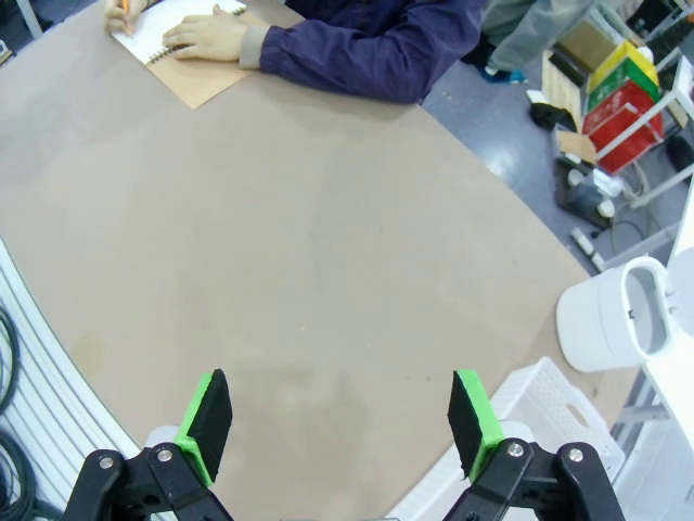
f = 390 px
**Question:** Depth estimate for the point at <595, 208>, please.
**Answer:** 1659 millimetres

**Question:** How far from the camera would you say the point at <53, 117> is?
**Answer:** 453 millimetres

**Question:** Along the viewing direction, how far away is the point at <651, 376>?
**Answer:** 536 millimetres

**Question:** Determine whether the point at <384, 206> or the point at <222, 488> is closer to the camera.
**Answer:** the point at <222, 488>

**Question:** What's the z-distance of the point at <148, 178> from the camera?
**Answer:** 456 millimetres

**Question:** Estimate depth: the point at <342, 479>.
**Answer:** 399 millimetres

